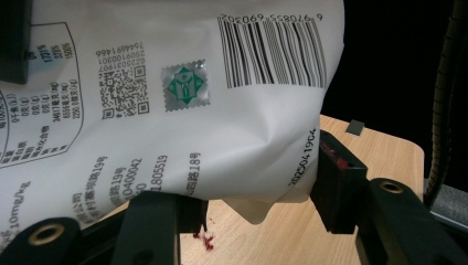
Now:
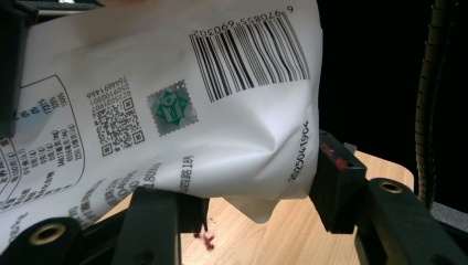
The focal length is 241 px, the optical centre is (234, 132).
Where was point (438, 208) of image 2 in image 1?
[446, 190]
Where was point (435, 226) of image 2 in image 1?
on the gripper
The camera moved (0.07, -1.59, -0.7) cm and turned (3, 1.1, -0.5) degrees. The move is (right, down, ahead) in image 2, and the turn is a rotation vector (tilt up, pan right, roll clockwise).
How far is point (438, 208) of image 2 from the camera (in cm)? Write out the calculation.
Same point in image 1: (446, 190)
Lens distortion: small
With the camera's turn undone = (446, 190) rotated by (-3, -1.1, 0.5) degrees = (440, 204)
Parallax in y = 204 − 208 = -4 px, too small to triangulate
Depth ≈ 111.8 cm
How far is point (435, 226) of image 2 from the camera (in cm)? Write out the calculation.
Same point in image 1: it moves with the camera, so can't triangulate
Depth ≈ 5.5 cm
